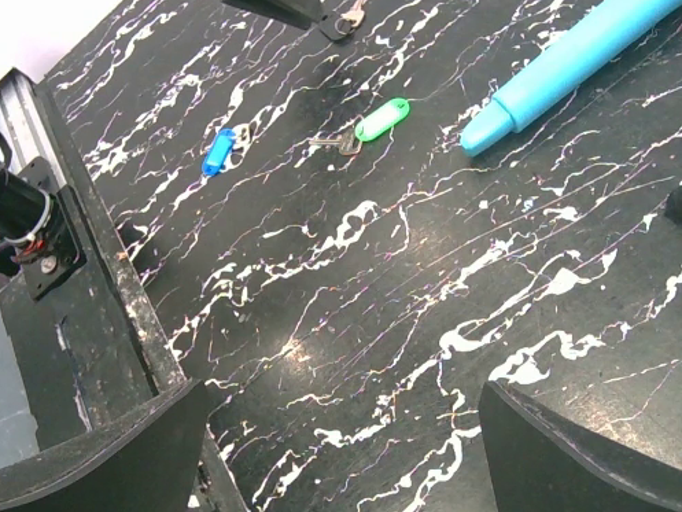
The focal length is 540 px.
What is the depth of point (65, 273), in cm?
53.4
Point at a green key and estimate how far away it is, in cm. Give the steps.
Position in the image: (382, 118)
Edges: (357, 137), (407, 102)
Span in pixels = √((407 - 357)² + (137 - 102)²) = 61 px
Physical span ≈ 4.9 cm
Distance = focal length × physical span / span in pixels = 540 × 4.9 / 61 = 43.4 cm
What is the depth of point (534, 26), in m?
0.411
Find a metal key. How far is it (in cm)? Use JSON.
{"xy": [349, 144], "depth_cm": 44.3}
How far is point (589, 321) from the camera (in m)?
0.317
